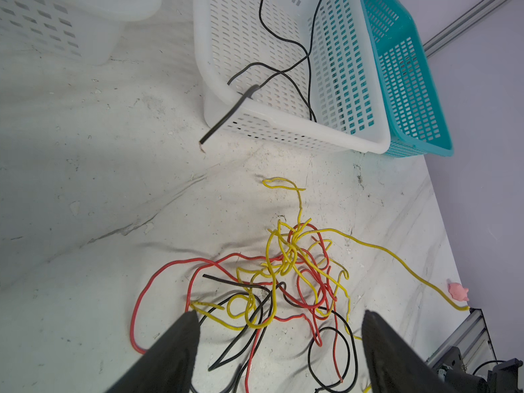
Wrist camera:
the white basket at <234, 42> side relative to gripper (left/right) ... Left
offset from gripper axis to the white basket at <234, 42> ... Left: 2.5 in, up: 5.0 in
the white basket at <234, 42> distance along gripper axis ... 12.6 in
